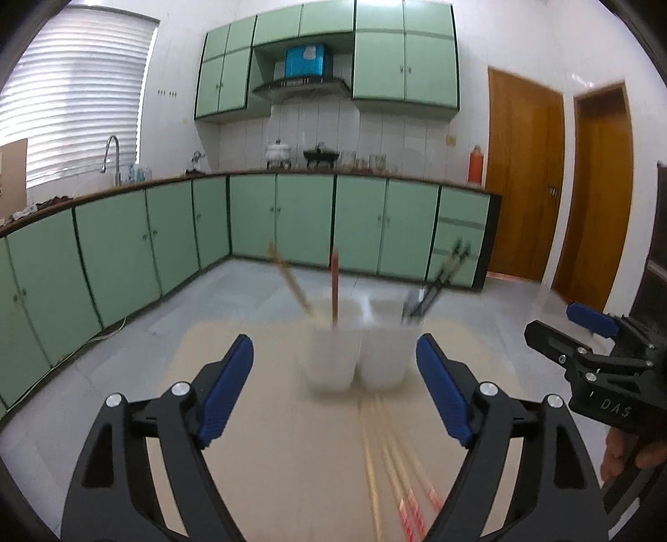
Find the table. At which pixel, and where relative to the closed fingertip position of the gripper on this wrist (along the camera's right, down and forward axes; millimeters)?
(259, 459), offset (-84, 171, 89)

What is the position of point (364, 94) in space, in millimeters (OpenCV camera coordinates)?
(212, -1289, 1506)

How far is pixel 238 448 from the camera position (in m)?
0.229

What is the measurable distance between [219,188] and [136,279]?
3.388 ft

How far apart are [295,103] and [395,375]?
2521 mm

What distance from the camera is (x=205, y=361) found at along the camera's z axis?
356 millimetres

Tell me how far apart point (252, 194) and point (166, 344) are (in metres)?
1.342

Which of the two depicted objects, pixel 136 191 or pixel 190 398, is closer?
pixel 190 398

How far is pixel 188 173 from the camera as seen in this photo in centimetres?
163.2

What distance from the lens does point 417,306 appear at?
0.315 metres

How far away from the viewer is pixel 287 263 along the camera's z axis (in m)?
2.090

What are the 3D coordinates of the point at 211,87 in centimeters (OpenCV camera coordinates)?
(-116.6, -174.2, 171.9)

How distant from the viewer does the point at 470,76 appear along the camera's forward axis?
1.538m

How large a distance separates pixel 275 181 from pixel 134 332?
1.445m

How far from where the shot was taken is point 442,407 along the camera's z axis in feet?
0.275

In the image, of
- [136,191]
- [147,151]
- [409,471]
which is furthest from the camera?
[147,151]

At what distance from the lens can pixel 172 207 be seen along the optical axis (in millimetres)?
1385

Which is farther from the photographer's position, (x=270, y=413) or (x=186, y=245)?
(x=186, y=245)
